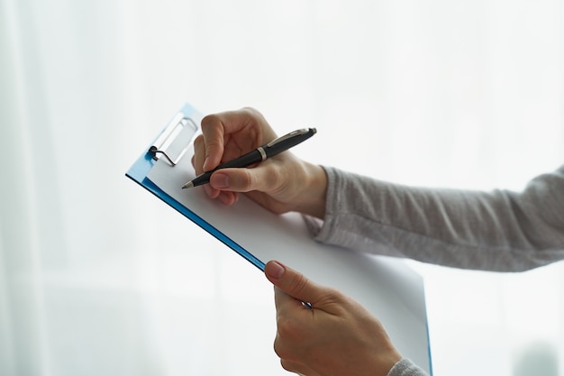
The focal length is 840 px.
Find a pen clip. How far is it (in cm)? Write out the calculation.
Location: (287, 136)
Edge pixels: (265, 145), (308, 129)
Size in the image = sqrt((308 - 265)**2 + (145 - 129)**2) = 46 px
True size ~ 4.3 cm
Distance from the camera = focal length * true size / size in the image = 840 * 4.3 / 46 = 78.5 cm
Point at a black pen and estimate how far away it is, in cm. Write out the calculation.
Location: (258, 153)
Edge pixels: (182, 188), (315, 130)
Size in the image = sqrt((315 - 182)**2 + (188 - 130)**2) = 145 px
True size ~ 13.7 cm
Distance from the camera = focal length * true size / size in the image = 840 * 13.7 / 145 = 79.4 cm
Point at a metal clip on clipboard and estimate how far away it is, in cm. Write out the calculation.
Location: (174, 139)
Edge pixels: (157, 160), (191, 118)
Size in the image = sqrt((191 - 157)**2 + (160 - 118)**2) = 54 px
True size ~ 5.0 cm
Distance from the camera = focal length * true size / size in the image = 840 * 5.0 / 54 = 77.8 cm
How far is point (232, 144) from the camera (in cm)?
85.7
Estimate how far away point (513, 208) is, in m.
0.91
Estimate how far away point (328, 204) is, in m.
0.86
